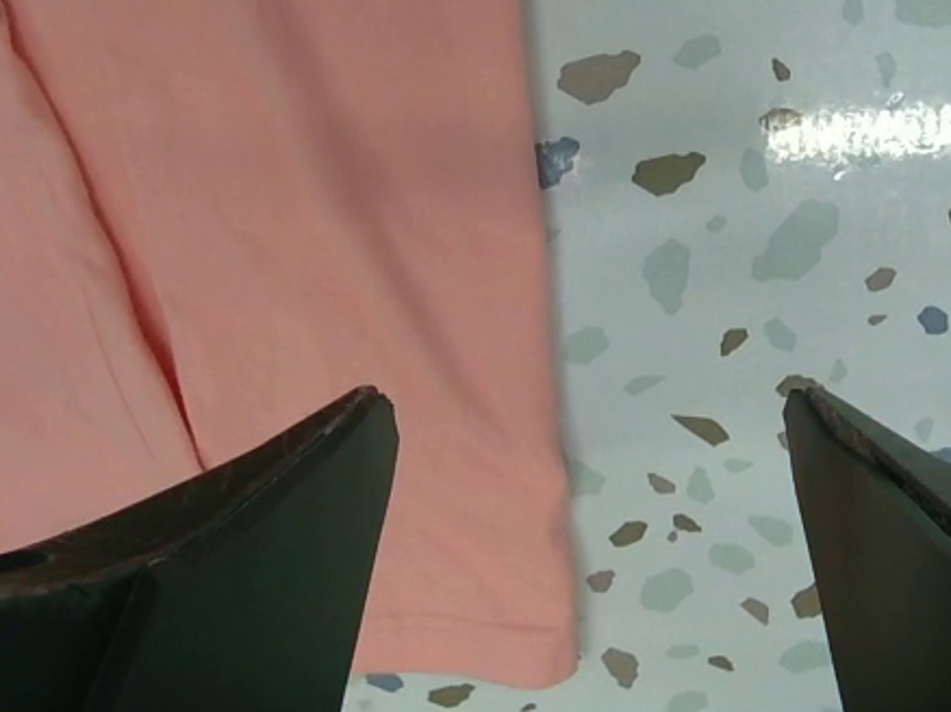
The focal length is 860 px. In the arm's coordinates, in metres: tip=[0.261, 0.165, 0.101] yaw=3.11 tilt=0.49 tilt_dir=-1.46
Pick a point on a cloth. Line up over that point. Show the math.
Cloth: pixel (209, 187)
Where the gripper would land: (615, 240)
Error right in the image ~ -0.110 m
Error up in the image ~ 0.014 m
Image right, in the arm's axes = (cos(yaw), sin(yaw)) = (cos(3.11), sin(3.11)) = (-1.000, 0.032)
Image up, in the arm's axes = (-sin(yaw), cos(yaw)) = (-0.032, -1.000)
Move = error right * image right + error up * image up = -0.110 * (-1.000, 0.032) + 0.014 * (-0.032, -1.000) = (0.110, -0.018) m
New position = tip + move = (0.261, 0.165) + (0.110, -0.018) = (0.371, 0.147) m
Length of the move = sqrt(0.110**2 + (-0.018)**2) = 0.111 m
Lined up before the move (within 0.02 m)? 0.111 >= 0.02, so no
